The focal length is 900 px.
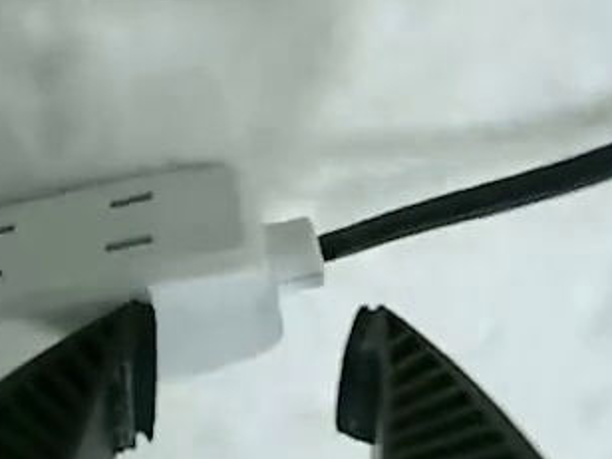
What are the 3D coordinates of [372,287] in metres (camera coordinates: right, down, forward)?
(0.012, 0.011, 0.170)

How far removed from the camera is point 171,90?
0.481ft

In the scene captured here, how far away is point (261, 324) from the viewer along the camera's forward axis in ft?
0.49

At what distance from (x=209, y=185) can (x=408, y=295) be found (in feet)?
0.14

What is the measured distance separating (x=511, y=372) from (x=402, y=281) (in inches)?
1.30

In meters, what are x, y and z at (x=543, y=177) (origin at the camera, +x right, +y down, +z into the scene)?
(0.039, -0.009, 0.157)

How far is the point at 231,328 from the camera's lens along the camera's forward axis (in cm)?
15.1

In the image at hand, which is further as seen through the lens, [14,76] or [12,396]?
[14,76]

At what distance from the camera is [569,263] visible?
0.559 feet

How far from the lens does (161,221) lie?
0.493 ft

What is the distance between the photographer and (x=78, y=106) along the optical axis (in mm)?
147

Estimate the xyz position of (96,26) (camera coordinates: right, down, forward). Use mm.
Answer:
(-33, -32, 139)

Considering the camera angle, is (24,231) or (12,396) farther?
(24,231)

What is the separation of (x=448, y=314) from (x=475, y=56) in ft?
0.17

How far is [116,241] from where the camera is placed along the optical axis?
15.0 cm

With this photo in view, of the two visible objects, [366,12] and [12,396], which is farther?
[366,12]

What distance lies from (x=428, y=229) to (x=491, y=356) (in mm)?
36

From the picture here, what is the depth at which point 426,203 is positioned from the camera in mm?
160

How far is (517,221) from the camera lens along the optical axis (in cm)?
16.5

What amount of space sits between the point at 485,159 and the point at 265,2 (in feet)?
0.15

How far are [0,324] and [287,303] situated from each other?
0.05 meters
